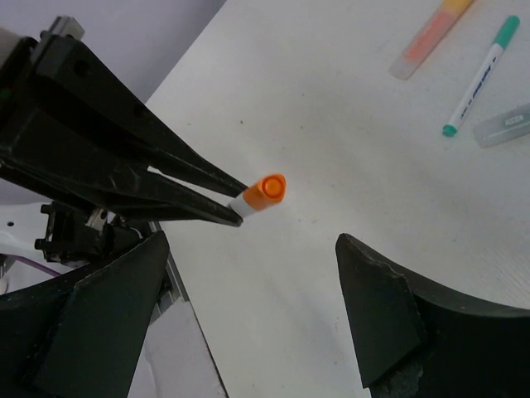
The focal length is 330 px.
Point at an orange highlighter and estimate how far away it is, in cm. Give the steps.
Location: (431, 37)
Endpoints: (421, 27), (439, 42)
Size in the image = sqrt((439 - 421)^2 + (42 - 27)^2) = 23 px
Actual size: about 2.5 cm
Distance from the camera = focal length * actual size / size in the image = 330 * 2.5 / 23 = 35.9 cm
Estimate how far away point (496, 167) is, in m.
0.280
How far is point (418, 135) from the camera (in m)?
0.325
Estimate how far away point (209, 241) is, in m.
0.449
